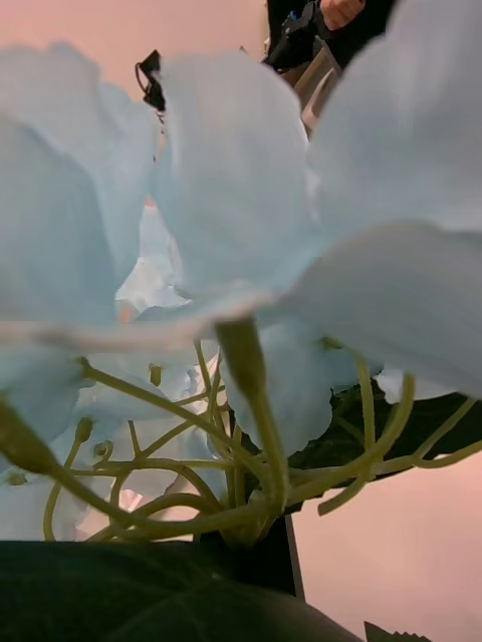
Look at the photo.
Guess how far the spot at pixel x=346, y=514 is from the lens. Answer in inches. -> 14.3 inches
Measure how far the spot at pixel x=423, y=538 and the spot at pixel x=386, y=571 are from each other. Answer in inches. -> 1.6 inches
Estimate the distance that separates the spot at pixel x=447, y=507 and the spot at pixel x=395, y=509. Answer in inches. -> 1.7 inches
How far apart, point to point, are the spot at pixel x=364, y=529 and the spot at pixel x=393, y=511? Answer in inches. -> 1.2 inches
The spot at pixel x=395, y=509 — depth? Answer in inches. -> 13.2 inches
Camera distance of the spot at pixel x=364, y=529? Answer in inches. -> 13.5 inches
